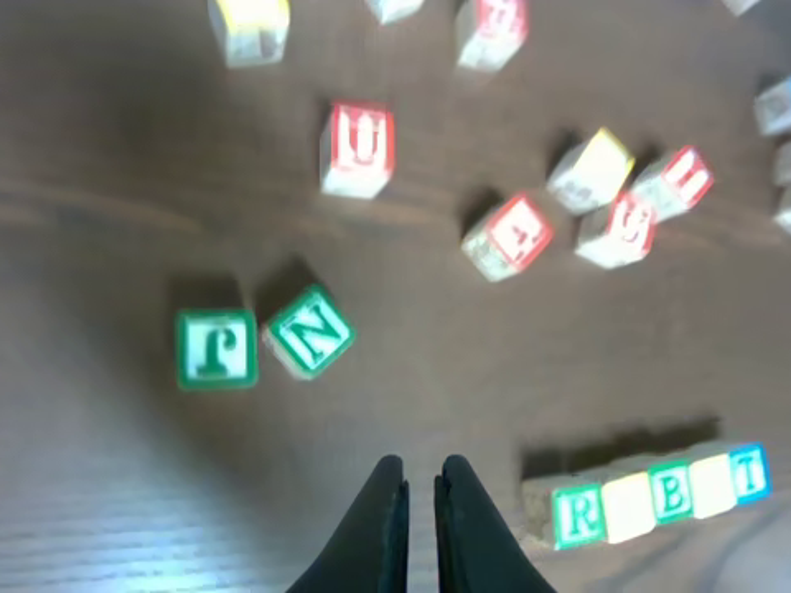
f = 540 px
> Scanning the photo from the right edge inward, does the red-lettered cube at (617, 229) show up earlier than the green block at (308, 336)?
Yes.
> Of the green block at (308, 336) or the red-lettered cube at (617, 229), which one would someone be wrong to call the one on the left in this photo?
The red-lettered cube.
